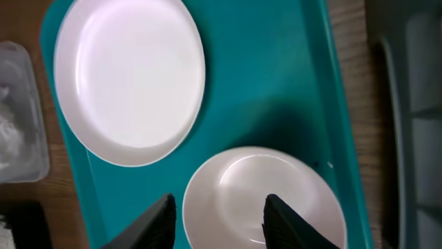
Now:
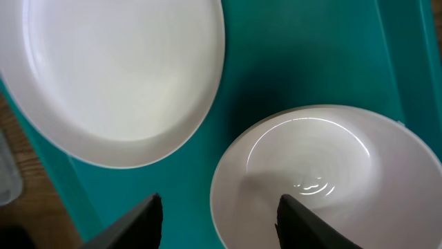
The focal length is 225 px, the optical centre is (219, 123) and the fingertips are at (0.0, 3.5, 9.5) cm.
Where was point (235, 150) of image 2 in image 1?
[210, 167]
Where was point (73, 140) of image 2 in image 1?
[93, 139]
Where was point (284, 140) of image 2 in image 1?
[249, 169]
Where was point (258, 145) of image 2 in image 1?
[231, 169]
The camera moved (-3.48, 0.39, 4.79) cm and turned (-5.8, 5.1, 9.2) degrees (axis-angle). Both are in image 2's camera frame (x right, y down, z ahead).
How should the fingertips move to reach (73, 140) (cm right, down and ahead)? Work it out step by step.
Same point in image 1: (93, 139)
Lens distortion: small
Without the rotation = (93, 139) rotated by (5.8, -5.1, -9.2) degrees = (69, 139)
Disparity in x = 69 − 73 = -4 px, too small to triangulate
Estimated depth ≈ 19.1 cm
Right of the camera = (x − centre x) × depth ÷ focal length = (73 − 219) × 19.1 ÷ 225 = -12.4 cm
Down from the camera = (y − centre y) × depth ÷ focal length = (140 − 123) × 19.1 ÷ 225 = 1.4 cm
Offset = (right, down, depth) − fingertips = (-12.4, 1.4, 19.1) − (0.0, 3.5, 9.5) = (-12.4, -2.1, 9.6) cm
Between the fingers? no
